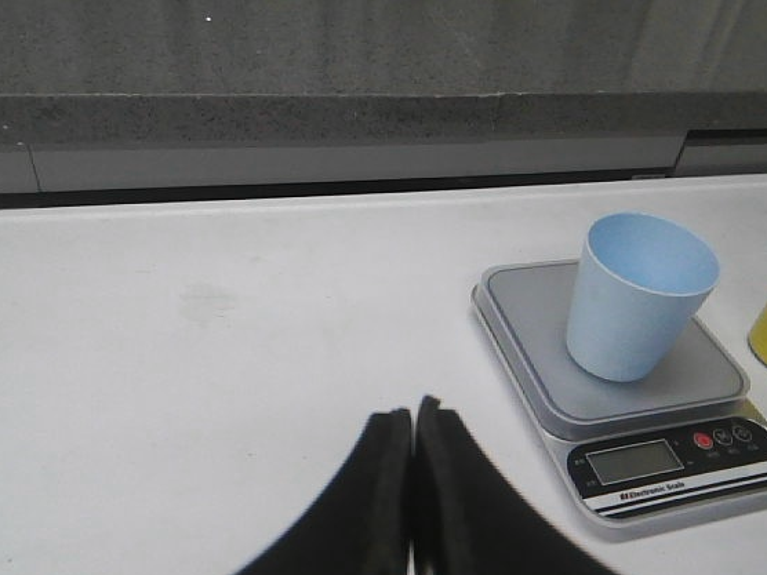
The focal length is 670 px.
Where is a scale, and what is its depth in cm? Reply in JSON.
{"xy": [669, 446], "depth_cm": 40.2}
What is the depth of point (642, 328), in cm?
37.3
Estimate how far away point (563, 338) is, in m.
0.439
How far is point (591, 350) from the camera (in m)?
0.404
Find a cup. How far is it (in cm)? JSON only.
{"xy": [646, 275], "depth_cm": 42.1}
